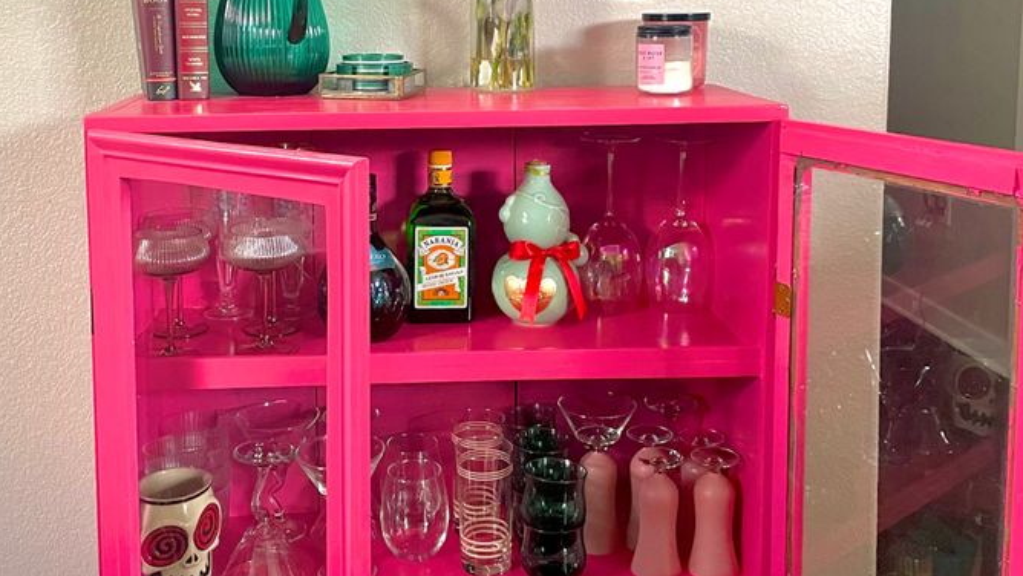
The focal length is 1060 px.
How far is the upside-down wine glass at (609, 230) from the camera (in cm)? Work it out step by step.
Edge pixels: (613, 140), (612, 314)
Real size ≈ 26.3 cm
Size in the image = sqrt((613 - 612)^2 + (314 - 140)^2) = 174 px
Depth = focal length * real size / size in the image = 1060 * 26.3 / 174 = 160.2 cm
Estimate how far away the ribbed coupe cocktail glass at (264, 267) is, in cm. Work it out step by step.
Edge pixels: (264, 216), (264, 350)
Real size ≈ 17.4 cm
Size in the image = 350 - 216 = 134 px
Depth = focal length * real size / size in the image = 1060 * 17.4 / 134 = 137.6 cm
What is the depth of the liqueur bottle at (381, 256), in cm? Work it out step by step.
Edge pixels: (376, 184), (318, 304)
Real size ≈ 18.3 cm
Size in the image = sqrt((376 - 318)^2 + (304 - 184)^2) = 133 px
Depth = focal length * real size / size in the image = 1060 * 18.3 / 133 = 145.8 cm
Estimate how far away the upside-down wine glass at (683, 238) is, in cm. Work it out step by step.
Edge pixels: (680, 145), (680, 312)
Real size ≈ 25.6 cm
Size in the image = 312 - 145 = 167 px
Depth = focal length * real size / size in the image = 1060 * 25.6 / 167 = 162.5 cm
